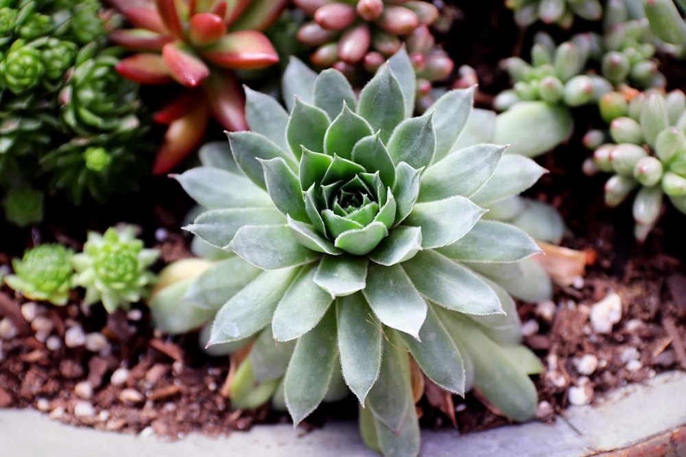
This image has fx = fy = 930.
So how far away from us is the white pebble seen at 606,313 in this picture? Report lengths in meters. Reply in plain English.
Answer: From the viewpoint of this photo, the white pebble seen at 606,313 is 0.263 m away.
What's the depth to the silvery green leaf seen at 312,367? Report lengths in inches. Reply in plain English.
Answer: Measured from the camera, the silvery green leaf seen at 312,367 is 8.8 in away.
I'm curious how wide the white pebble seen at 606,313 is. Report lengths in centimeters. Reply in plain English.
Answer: Width-wise, the white pebble seen at 606,313 comes in at 0.9 cm.
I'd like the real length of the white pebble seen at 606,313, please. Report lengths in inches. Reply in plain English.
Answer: The span of the white pebble seen at 606,313 along its longest direction is 0.5 in.
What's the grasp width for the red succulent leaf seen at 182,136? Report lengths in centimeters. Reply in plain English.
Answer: To fit around the red succulent leaf seen at 182,136, the fingers should spread 1.0 cm.
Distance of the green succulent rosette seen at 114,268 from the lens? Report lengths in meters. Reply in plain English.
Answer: The green succulent rosette seen at 114,268 is at a depth of 0.250 m.
